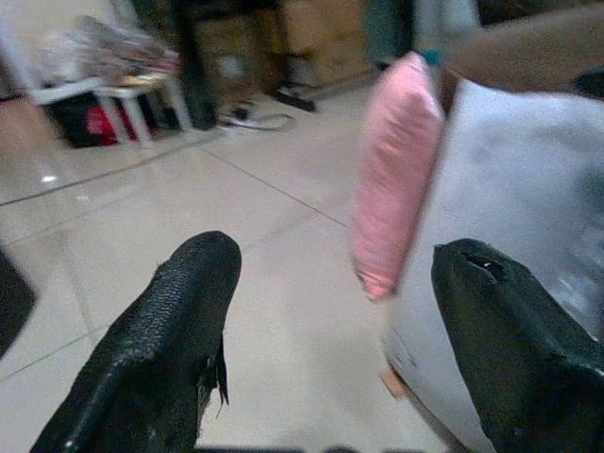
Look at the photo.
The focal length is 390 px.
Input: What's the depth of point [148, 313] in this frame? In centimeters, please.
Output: Roughly 6.4 centimeters.
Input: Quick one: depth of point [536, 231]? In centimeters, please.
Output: Somewhere near 33.9 centimeters.
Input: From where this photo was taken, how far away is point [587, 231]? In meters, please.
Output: Approximately 0.312 meters.
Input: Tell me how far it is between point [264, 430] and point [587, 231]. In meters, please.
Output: Best guess: 0.470 meters.
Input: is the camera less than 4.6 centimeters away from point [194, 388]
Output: No
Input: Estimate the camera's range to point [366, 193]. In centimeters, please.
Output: Around 68.6 centimeters.
